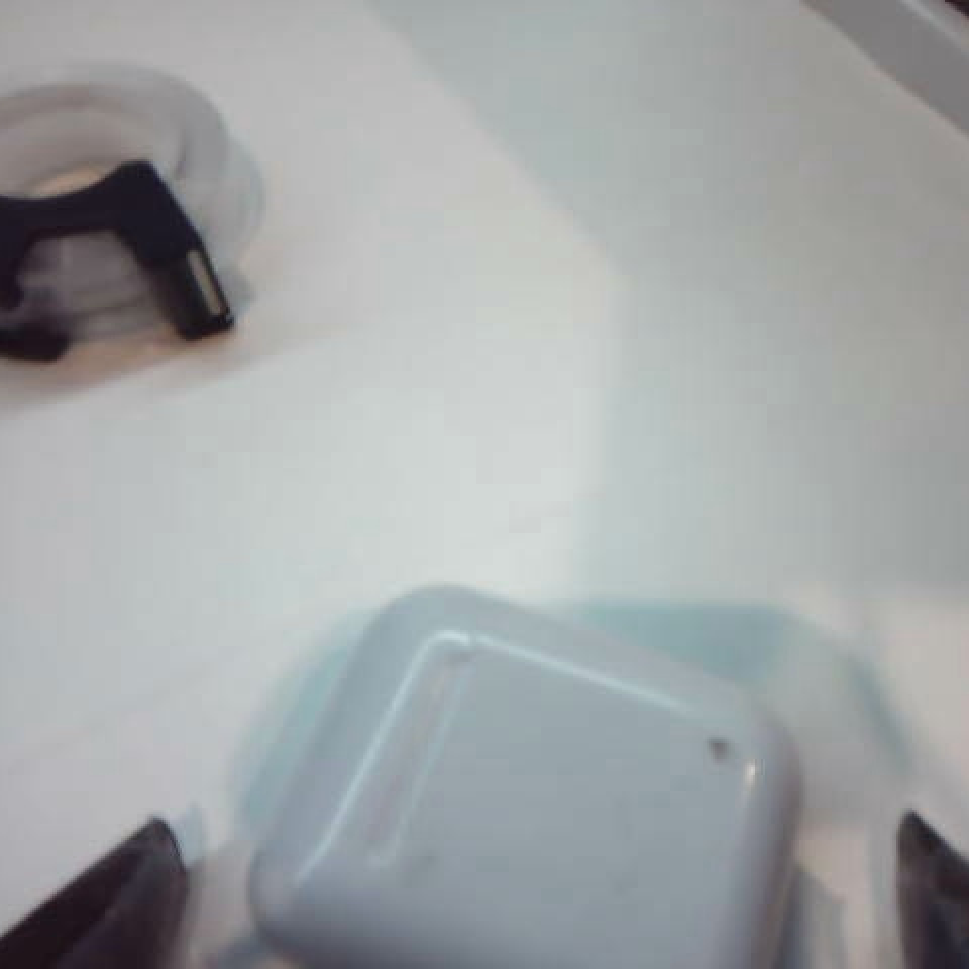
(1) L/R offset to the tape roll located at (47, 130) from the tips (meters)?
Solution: Roughly 0.083 meters left.
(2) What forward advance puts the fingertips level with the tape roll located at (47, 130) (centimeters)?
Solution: 9.0 centimeters or so.
